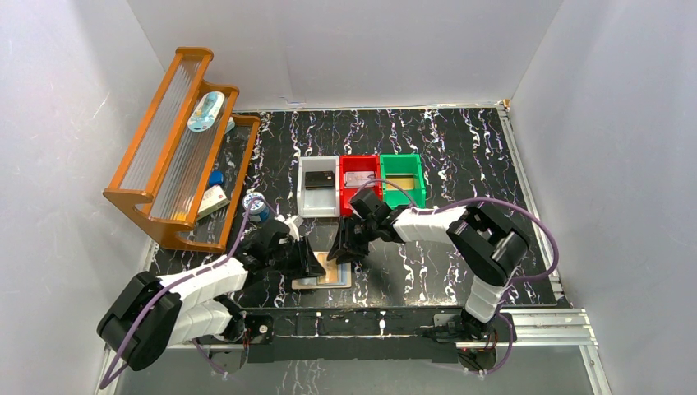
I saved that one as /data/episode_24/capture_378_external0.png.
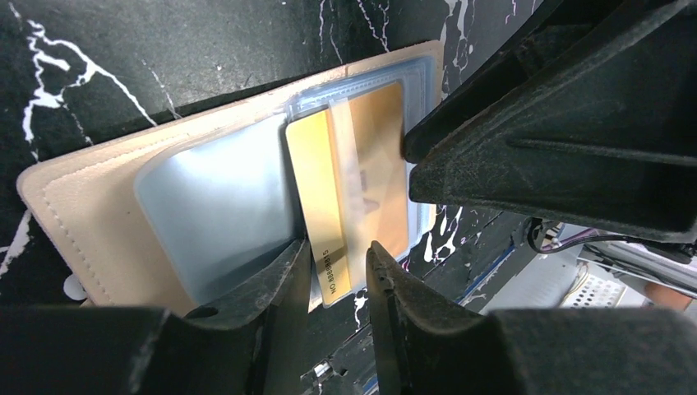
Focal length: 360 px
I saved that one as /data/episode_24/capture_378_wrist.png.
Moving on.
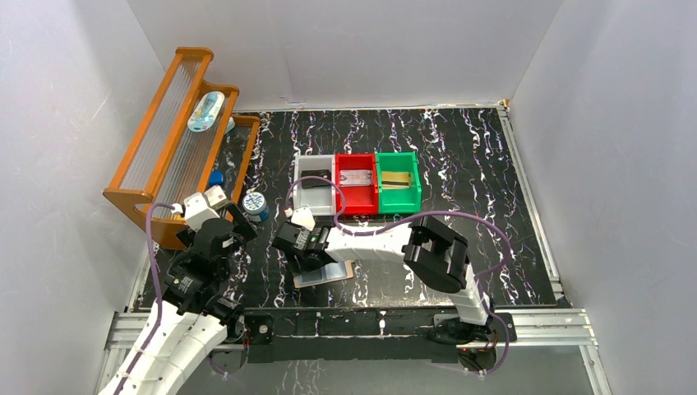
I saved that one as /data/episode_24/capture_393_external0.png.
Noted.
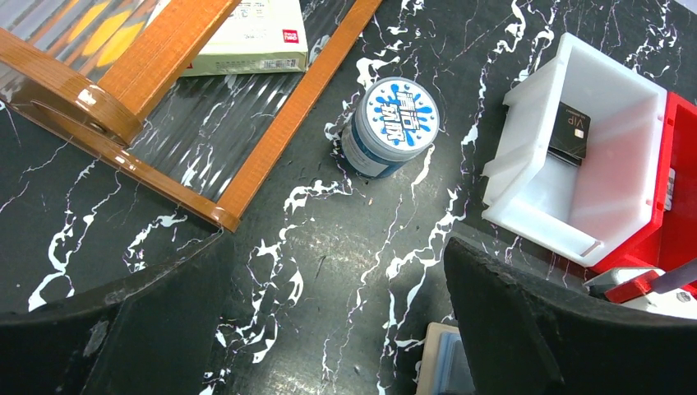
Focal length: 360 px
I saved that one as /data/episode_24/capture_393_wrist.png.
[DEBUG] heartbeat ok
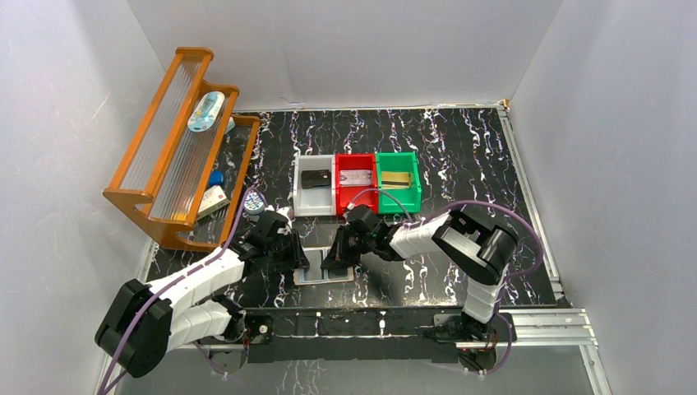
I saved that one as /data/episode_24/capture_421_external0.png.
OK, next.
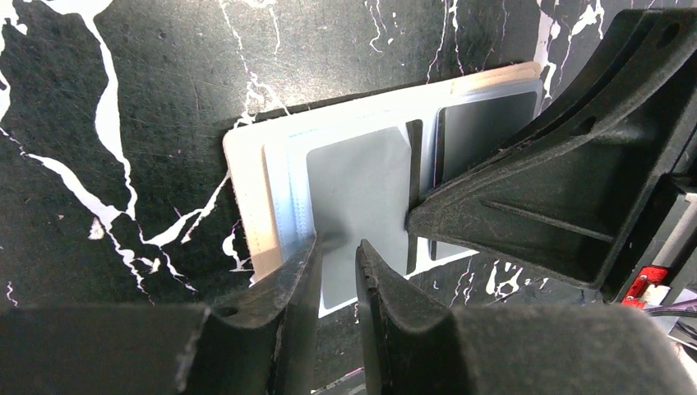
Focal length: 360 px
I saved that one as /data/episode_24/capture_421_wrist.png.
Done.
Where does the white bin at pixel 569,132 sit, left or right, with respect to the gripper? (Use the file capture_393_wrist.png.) right
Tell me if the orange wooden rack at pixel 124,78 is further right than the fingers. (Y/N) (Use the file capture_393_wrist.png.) N
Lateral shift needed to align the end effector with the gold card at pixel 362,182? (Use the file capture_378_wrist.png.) right by 1.1 centimeters
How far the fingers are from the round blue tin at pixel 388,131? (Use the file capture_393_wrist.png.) 14.3 centimeters
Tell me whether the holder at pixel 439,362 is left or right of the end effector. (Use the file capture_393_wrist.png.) right
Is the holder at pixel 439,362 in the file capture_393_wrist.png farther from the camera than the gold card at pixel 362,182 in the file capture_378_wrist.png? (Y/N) Y
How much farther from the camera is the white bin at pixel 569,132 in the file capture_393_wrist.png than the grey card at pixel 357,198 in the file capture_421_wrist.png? 22.3 centimeters
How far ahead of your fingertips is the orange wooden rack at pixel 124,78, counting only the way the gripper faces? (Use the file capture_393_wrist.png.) 4.9 centimeters
